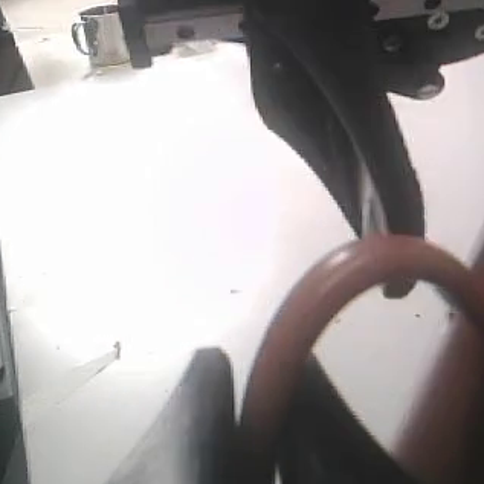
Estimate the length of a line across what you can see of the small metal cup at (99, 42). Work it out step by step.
Actual span ≈ 9.9 cm
Endpoints: (91, 7), (105, 65)
Span in pixels = √((105 - 91)² + (65 - 7)²) = 60 px
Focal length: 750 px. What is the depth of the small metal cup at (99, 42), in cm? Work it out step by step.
Depth = focal length · actual span / span in pixels = 750 · 9.9 / 60 = 123.8 cm
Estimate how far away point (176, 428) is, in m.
0.093
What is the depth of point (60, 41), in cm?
146.1
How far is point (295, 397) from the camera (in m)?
0.098
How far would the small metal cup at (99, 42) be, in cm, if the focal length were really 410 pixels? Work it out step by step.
Depth = focal length · actual span / span in pixels = 410 · 9.9 / 60 = 67.7 cm
